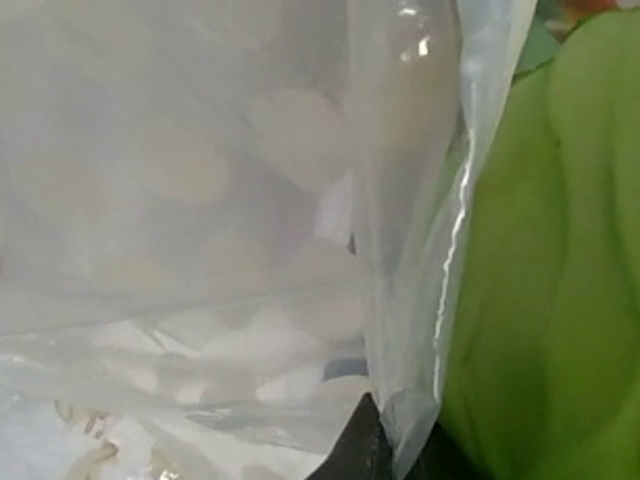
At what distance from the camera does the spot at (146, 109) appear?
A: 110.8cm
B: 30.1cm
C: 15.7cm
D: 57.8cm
B
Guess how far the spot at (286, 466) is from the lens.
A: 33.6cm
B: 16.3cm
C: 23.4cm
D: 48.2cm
A
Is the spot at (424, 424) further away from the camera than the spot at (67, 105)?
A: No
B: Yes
A
